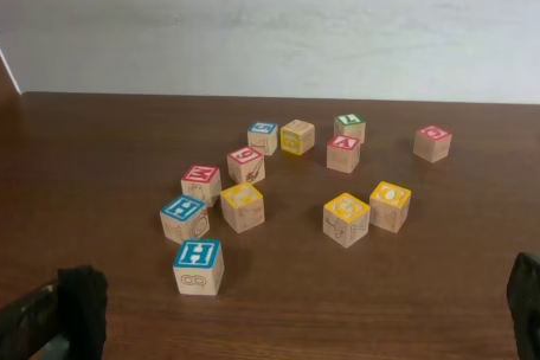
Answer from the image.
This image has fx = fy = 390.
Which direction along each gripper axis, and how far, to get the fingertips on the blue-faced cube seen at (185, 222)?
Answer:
Left by 9.5 cm, then down by 13.2 cm, then forward by 19.9 cm
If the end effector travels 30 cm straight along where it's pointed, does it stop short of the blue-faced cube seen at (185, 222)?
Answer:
No
